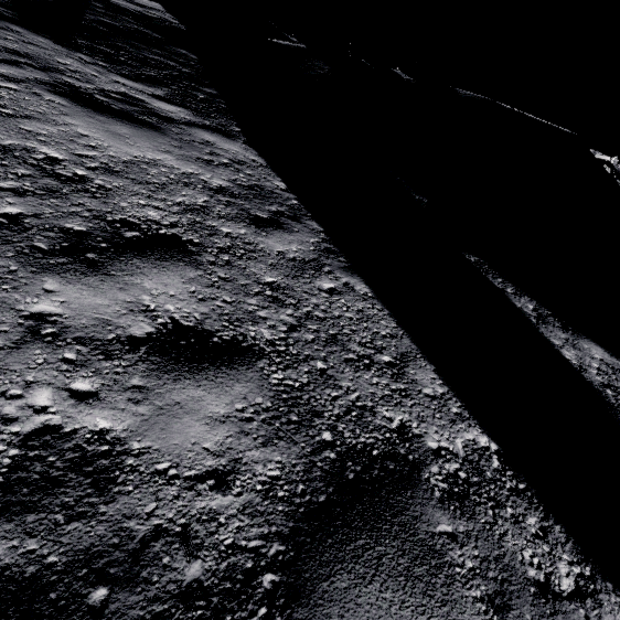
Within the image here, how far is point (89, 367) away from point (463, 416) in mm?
2352

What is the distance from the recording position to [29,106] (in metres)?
3.53

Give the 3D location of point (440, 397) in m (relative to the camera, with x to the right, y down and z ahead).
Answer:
(0.94, 0.63, 2.59)

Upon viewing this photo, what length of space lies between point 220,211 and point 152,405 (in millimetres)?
2286

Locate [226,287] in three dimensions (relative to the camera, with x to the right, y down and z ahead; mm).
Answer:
(-607, -167, 2542)

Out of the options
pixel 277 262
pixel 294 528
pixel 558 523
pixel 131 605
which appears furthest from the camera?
pixel 277 262

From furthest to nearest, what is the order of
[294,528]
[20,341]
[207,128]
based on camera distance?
[207,128], [20,341], [294,528]

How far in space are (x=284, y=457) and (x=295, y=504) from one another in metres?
0.22

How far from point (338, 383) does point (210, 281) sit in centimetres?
115

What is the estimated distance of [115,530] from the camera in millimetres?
1233

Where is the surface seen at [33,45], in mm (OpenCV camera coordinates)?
(-4385, -4192, 5410)

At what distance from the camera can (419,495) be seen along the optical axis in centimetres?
188

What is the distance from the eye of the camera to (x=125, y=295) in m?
2.08

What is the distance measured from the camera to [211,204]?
3458 mm

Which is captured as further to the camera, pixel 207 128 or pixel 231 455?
pixel 207 128

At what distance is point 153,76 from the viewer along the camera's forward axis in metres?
6.75

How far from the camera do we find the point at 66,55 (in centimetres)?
572

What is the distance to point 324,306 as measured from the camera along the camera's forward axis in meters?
2.88

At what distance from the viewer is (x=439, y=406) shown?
2.51 metres

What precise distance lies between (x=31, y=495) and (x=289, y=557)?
96cm

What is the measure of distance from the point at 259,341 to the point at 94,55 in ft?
24.7

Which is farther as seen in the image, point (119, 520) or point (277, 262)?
point (277, 262)

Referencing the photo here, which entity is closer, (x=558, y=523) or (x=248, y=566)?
(x=248, y=566)
